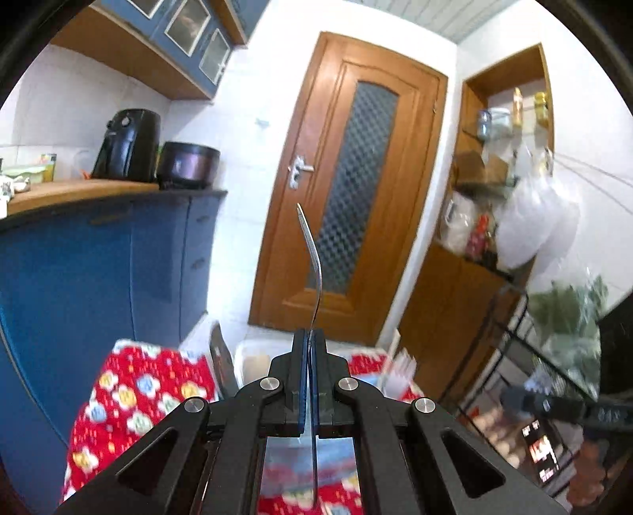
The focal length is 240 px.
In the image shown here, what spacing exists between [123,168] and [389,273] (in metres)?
1.446

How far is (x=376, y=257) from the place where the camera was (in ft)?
4.614

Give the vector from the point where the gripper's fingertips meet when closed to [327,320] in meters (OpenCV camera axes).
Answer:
(0.101, 0.270, 1.381)

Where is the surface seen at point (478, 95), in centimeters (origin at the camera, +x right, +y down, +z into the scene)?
(103.3, -109.0, 94.8)

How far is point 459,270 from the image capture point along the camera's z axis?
951 mm

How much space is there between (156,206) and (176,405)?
631mm

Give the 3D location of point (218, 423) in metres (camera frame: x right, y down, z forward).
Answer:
(-0.029, 0.047, 0.062)

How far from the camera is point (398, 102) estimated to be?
3.668 ft

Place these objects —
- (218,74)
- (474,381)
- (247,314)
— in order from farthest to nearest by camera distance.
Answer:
(247,314)
(218,74)
(474,381)

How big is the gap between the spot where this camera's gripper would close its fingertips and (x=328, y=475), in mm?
197

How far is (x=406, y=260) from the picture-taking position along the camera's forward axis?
1.416 metres

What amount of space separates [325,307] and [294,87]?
1323 millimetres

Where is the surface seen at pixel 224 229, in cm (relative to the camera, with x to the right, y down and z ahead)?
(-50.3, -24.2, 133.7)

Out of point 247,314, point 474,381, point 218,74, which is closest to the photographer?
point 474,381

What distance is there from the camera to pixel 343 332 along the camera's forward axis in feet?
5.068

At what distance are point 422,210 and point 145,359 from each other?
147.0 centimetres

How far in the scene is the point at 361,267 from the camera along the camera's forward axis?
4.655 feet

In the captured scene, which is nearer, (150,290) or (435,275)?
(150,290)

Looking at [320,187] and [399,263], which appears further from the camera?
[399,263]

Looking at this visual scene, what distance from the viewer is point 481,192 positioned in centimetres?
97.1

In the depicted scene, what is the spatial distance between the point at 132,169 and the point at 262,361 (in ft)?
2.600

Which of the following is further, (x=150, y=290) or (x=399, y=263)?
(x=399, y=263)

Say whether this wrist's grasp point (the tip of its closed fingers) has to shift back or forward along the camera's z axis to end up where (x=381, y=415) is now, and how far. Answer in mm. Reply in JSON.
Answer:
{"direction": "back", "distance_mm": 70}

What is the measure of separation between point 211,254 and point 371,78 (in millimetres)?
1423

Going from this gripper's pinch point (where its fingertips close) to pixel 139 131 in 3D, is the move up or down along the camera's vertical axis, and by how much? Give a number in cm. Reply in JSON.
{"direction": "up", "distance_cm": 52.3}

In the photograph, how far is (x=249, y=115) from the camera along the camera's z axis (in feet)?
3.726

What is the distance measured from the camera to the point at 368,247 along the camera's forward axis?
4.548 feet
